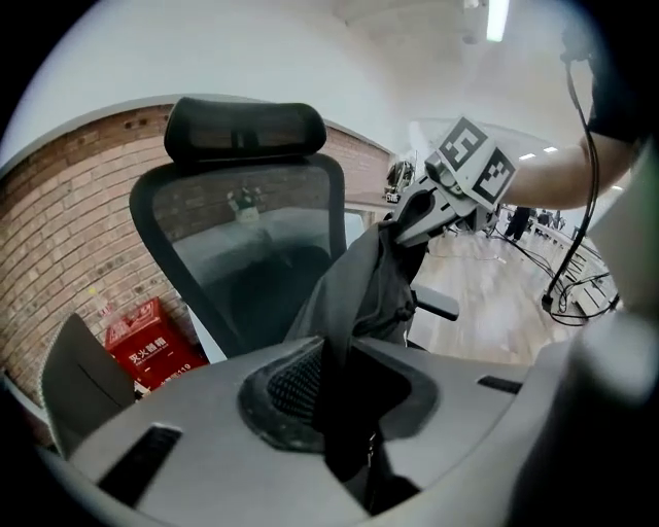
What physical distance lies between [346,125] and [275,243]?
138.9cm

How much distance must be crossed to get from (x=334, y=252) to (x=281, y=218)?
0.602 ft

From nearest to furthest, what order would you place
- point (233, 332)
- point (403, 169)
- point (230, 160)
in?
point (230, 160)
point (233, 332)
point (403, 169)

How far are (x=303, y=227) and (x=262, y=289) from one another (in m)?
0.19

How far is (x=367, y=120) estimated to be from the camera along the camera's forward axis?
1282mm

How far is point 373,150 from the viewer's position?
5.824ft

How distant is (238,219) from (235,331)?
9.63 inches

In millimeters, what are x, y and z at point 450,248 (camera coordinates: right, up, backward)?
(1852, 212, -2067)

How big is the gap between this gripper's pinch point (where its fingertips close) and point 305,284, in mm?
314

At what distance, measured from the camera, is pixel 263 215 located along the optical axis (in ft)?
1.07

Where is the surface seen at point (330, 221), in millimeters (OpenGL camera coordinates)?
(-2, 120, -451)

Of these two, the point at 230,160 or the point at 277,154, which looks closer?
the point at 230,160

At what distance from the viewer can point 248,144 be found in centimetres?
25.4

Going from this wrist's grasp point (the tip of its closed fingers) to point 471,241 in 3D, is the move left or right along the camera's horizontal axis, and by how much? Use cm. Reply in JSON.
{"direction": "right", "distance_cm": 260.5}

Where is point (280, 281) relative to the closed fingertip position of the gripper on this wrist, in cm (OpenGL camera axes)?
(-13.1, 0.6, -26.0)

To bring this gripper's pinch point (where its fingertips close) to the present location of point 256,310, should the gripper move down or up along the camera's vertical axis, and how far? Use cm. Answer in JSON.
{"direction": "down", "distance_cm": 5.9}

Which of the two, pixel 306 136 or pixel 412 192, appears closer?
pixel 412 192

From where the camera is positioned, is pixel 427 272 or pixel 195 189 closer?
pixel 195 189

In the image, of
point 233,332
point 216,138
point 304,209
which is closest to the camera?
point 216,138

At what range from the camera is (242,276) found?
0.31 metres

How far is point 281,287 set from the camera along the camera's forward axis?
0.37 meters

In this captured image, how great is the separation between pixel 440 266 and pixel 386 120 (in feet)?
6.64

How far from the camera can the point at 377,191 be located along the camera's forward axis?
2194 millimetres

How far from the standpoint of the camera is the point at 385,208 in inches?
43.54

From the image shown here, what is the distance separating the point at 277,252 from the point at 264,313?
0.492ft

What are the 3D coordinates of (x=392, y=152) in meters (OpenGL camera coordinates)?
(0.952, 1.685, -2.016)

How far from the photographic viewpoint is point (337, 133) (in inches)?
47.13
